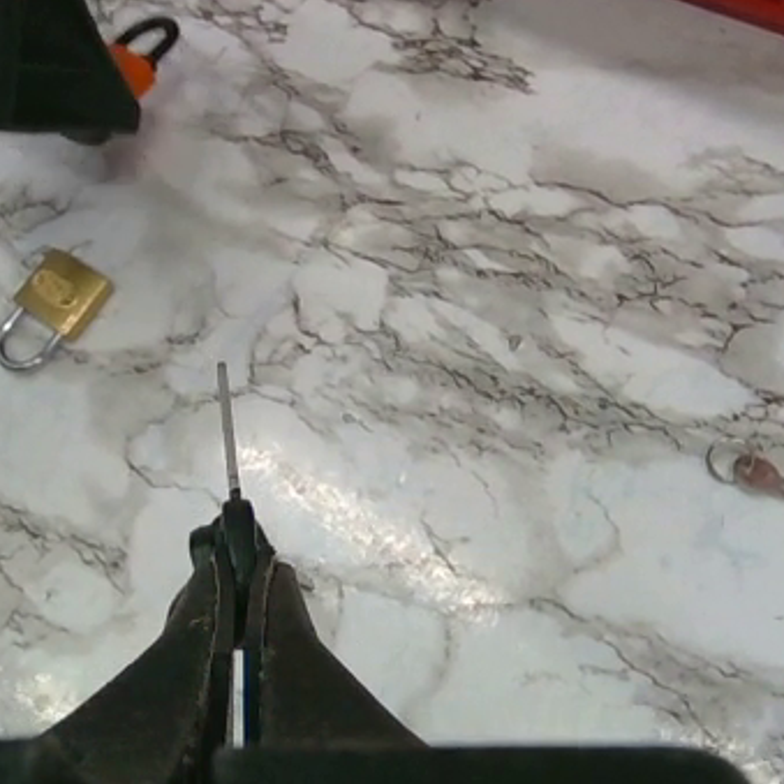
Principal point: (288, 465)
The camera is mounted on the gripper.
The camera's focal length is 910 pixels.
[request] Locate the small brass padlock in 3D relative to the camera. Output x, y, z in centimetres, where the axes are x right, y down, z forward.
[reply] -10.2, -7.3, 40.0
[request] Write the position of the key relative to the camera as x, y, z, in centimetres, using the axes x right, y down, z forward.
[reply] 16.4, 0.4, 30.9
